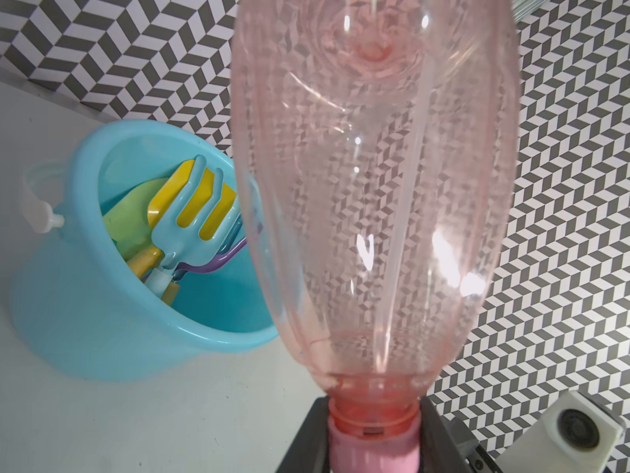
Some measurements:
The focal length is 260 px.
Next: pixel (x=266, y=440) or pixel (x=152, y=347), which is closer to the camera?

pixel (x=152, y=347)

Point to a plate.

not in frame

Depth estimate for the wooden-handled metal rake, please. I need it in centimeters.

no wooden-handled metal rake in view

Is a green trowel visible? (Y/N)

Y

What's the range from the camera to pixel (x=586, y=300), in centimeters?

45.6 cm

